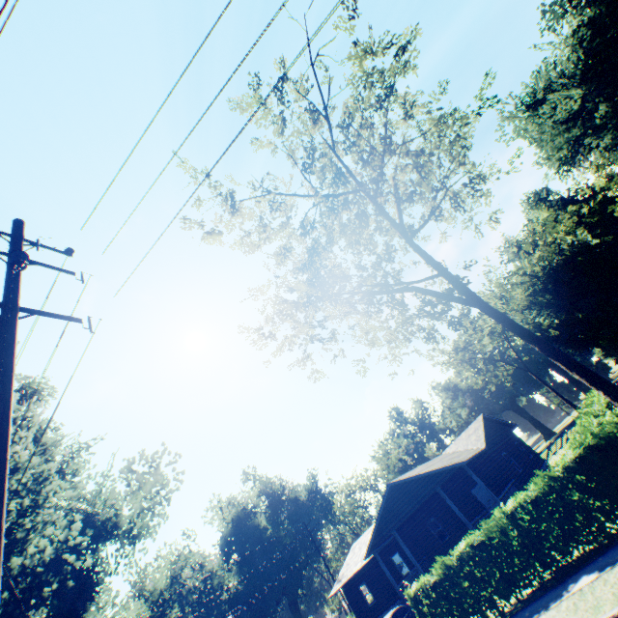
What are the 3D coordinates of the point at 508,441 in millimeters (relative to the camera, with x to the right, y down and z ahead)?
(17807, 11857, 27594)

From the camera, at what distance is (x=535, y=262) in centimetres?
3919

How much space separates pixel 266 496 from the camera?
7812 cm

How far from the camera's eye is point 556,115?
41.5 metres

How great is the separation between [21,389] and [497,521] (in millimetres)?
27482

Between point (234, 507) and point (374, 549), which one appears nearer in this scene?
point (374, 549)

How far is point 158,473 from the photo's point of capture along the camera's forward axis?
19.3 m

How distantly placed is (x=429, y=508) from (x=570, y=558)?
17.6m

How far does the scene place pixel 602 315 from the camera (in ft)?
129

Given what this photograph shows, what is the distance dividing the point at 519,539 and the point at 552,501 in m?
2.75

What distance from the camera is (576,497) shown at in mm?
10727

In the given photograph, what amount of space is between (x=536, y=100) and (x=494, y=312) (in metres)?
44.1

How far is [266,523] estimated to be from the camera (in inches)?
2948

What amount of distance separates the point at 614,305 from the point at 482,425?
32.7 m

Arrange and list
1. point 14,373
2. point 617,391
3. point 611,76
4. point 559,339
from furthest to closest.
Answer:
point 559,339 → point 611,76 → point 617,391 → point 14,373

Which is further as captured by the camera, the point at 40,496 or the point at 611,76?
the point at 611,76

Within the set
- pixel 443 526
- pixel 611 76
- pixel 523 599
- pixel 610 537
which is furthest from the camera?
pixel 611 76

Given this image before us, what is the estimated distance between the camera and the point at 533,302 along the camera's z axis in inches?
1715

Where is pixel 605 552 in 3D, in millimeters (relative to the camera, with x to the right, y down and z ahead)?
(8663, 7114, 9016)

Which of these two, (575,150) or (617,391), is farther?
(575,150)

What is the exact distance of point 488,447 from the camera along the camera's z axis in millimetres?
24109

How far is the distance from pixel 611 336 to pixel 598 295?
19.0 ft

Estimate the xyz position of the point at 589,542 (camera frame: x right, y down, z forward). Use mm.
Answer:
(8865, 7370, 9766)
